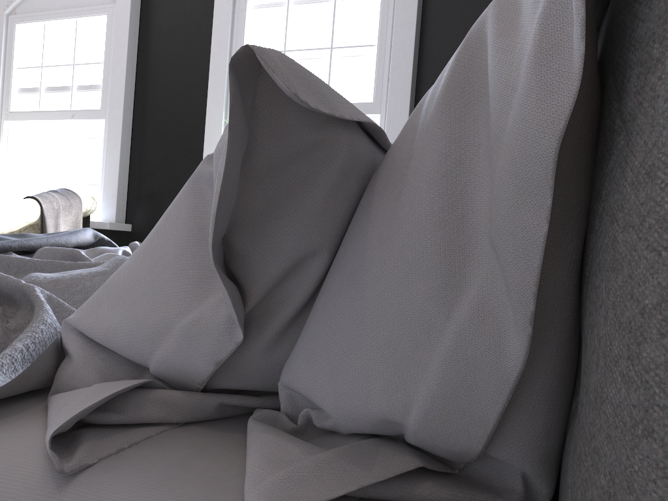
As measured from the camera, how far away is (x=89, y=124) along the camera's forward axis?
574 centimetres

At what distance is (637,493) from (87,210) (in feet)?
16.1

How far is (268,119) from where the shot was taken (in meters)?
0.55

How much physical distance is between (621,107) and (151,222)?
215 inches

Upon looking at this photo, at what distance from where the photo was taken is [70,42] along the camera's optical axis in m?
5.77

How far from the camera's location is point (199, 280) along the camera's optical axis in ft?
2.19

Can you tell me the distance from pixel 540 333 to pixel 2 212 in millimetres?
4264

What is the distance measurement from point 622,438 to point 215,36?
5.32 metres

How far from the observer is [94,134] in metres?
5.71

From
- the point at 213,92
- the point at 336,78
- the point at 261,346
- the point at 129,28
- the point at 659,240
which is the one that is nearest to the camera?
the point at 659,240

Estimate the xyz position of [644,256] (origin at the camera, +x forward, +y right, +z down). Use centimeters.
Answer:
(32, 17, 0)

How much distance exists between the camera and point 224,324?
0.63m

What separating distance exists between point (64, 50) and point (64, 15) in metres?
0.34

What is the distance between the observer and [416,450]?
0.55 metres

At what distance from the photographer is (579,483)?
403mm

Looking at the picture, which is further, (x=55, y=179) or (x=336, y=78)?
(x=55, y=179)

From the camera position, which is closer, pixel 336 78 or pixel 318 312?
pixel 318 312

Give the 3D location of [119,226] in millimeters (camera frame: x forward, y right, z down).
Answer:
(5413, -2012, -337)

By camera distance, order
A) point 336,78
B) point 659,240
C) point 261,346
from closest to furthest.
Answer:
point 659,240 < point 261,346 < point 336,78

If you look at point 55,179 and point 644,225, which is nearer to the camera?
point 644,225

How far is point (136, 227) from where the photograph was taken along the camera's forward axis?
5.54 meters

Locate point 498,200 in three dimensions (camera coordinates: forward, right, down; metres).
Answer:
(0.44, 0.12, -0.05)

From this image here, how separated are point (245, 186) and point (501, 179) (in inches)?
10.7
